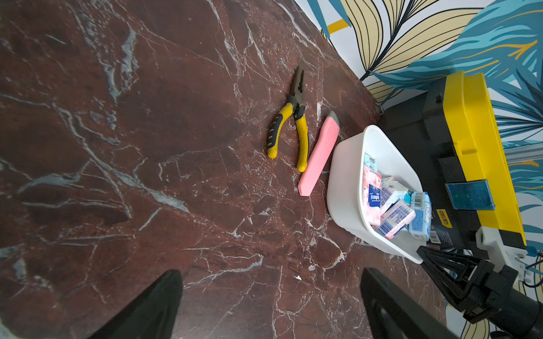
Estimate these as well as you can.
If you want to line up with the blue label at (374, 197), is it a left or a right move?
right
hmm, the white storage box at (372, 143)... left of my hand or right?
right
what sideways move puts the gripper in line with the pink packet at (370, 175), in m? Number only. Positive means left.
-0.144
How far must you still advance to be level with the white storage box, in m? Number only.
0.246
how far is the blue label at (374, 197) in front of gripper along the direction its pointing
[m] Number only.
0.165
